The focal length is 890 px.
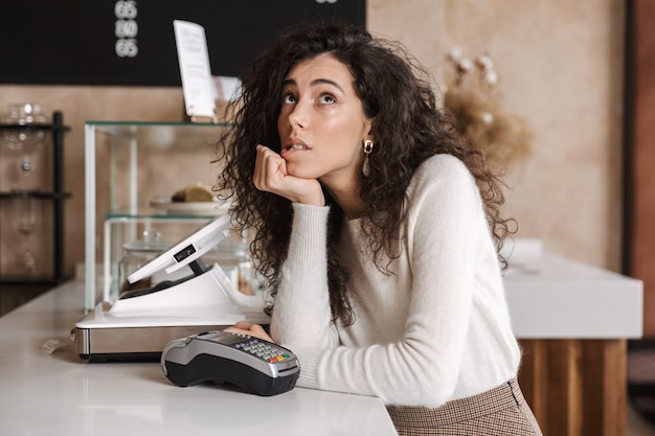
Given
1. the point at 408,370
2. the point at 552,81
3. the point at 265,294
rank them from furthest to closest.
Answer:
the point at 552,81
the point at 265,294
the point at 408,370

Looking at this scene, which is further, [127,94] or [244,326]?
[127,94]

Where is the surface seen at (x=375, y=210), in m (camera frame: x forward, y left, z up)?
(1.32, -0.07, 0.01)

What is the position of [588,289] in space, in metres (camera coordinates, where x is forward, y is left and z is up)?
(2.52, -0.74, -0.20)

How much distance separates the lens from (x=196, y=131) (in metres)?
2.23

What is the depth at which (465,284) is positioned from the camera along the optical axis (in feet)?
3.92

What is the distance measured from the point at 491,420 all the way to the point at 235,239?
0.94m

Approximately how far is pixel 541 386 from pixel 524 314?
23 cm

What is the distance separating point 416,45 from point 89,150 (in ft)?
3.69

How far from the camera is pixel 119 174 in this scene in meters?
2.66

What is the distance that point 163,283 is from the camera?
1.54 m

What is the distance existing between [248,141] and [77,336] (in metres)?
0.42

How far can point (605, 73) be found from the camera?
161 inches

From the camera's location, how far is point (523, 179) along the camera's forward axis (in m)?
4.12

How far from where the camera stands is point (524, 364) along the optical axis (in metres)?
2.58

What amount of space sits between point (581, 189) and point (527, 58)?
66 centimetres

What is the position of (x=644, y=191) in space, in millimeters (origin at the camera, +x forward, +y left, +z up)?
(4039, -1444, 119)

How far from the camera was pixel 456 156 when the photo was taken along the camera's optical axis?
1372 mm

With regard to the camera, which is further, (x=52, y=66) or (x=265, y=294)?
(x=52, y=66)

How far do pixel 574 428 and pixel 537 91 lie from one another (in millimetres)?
1929

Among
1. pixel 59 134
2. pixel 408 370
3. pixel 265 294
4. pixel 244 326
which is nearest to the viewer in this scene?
pixel 408 370

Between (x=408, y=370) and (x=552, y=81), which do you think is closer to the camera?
(x=408, y=370)

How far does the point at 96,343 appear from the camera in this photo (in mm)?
1394
